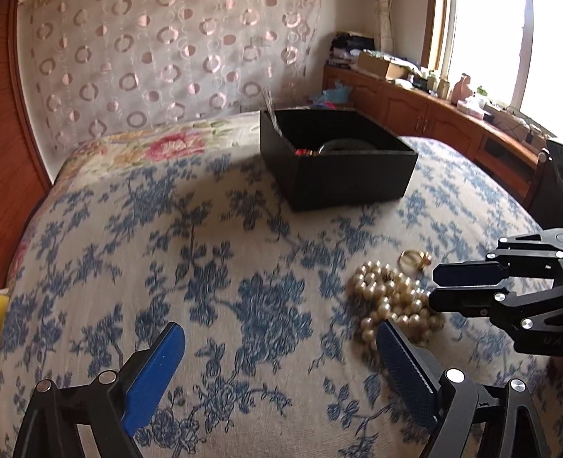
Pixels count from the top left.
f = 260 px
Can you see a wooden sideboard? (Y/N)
Y
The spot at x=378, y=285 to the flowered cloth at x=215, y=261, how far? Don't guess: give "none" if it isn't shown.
Roughly 4.6 inches
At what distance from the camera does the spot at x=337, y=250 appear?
Roughly 7.6 inches
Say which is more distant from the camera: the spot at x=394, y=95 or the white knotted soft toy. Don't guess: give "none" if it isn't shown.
none
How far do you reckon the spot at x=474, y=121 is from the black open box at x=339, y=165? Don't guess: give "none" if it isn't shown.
Roughly 51.6 inches
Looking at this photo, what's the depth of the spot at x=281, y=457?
Roughly 3.5 inches
